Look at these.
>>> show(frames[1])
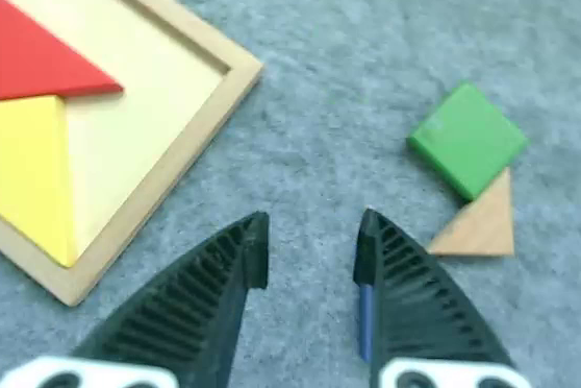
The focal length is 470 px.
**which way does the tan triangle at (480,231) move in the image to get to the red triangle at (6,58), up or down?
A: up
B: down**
A

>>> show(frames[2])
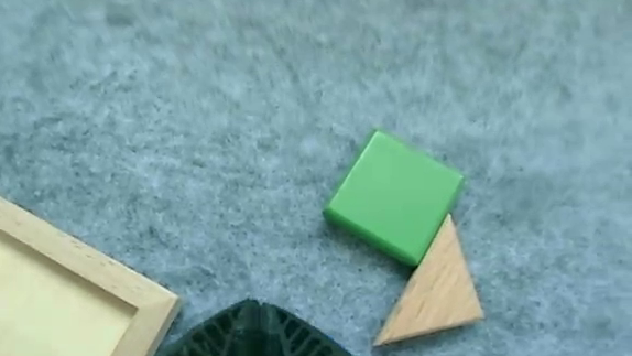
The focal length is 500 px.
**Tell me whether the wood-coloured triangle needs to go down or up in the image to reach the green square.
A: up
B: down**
A

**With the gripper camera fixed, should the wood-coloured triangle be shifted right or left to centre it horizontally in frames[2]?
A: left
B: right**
A

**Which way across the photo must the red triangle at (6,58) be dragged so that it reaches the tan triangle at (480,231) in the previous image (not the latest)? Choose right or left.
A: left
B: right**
B

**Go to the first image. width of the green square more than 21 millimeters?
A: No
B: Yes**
B

